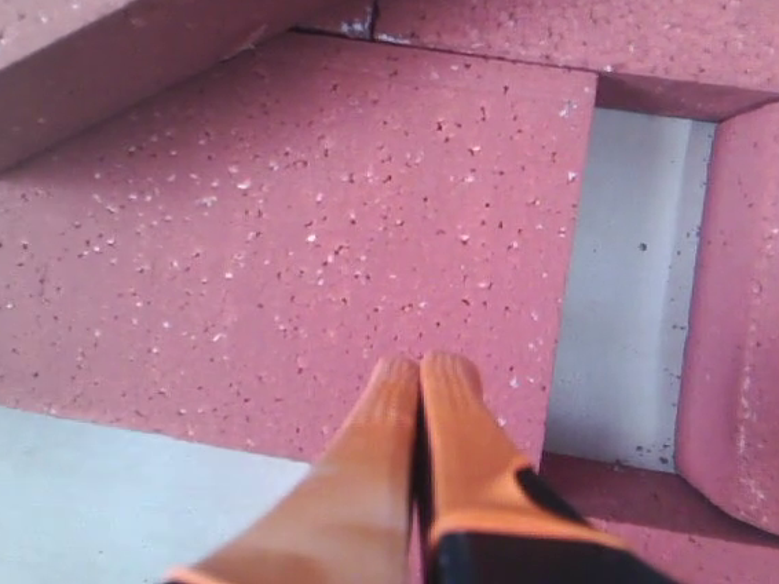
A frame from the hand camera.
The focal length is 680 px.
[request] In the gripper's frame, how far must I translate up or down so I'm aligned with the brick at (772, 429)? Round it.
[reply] Move the gripper 4 cm down.
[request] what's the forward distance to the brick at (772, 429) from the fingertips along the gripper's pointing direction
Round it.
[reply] The brick at (772, 429) is 5 cm ahead.
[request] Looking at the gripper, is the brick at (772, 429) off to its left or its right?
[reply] For the brick at (772, 429), it's right.
